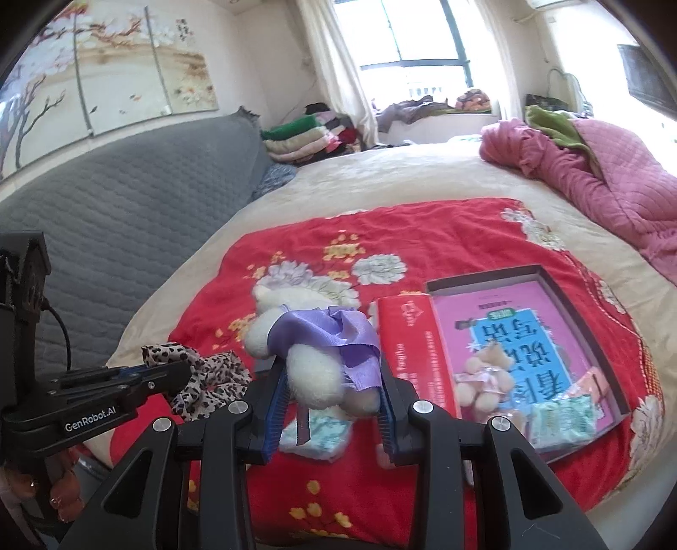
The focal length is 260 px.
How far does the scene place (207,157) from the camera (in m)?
1.089

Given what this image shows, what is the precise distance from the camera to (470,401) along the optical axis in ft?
0.701

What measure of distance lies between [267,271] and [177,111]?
4.439ft

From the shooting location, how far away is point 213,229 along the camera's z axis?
104.9 centimetres

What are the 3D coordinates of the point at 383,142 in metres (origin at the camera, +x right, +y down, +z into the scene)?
(0.536, -1.578, 2.456)

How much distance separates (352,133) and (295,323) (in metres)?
2.570

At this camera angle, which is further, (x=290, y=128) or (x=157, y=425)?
(x=290, y=128)

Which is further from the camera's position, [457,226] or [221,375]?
[457,226]

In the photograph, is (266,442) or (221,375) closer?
(266,442)

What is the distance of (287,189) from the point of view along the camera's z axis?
127.4 centimetres

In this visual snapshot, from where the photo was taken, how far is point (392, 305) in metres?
0.295

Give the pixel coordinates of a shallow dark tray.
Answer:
(579, 335)

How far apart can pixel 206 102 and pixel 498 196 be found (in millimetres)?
1880

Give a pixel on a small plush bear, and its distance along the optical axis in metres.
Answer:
(482, 376), 0.225 metres

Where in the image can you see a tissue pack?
(316, 435)

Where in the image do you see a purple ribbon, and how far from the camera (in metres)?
(315,329), 0.096 metres

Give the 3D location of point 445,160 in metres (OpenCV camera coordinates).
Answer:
(0.549, -0.631, 1.085)

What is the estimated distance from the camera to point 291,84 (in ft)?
7.038

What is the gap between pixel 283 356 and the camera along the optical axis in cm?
10.1

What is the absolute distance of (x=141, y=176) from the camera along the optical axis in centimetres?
70.4

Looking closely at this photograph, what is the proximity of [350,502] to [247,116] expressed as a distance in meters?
2.188
